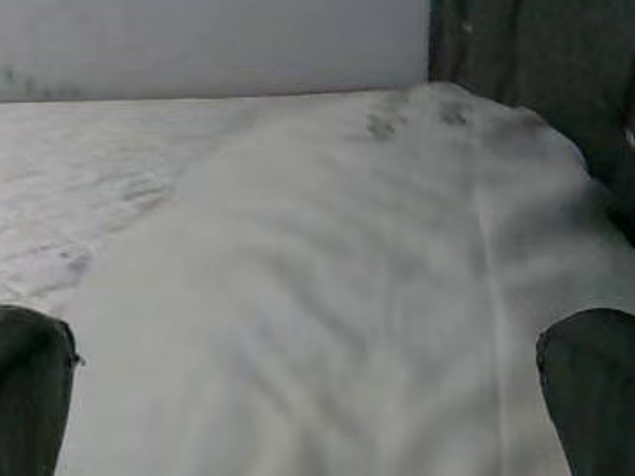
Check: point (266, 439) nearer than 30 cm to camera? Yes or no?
Yes.
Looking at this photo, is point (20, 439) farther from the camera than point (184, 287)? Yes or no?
No.
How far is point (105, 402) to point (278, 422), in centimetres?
6.8
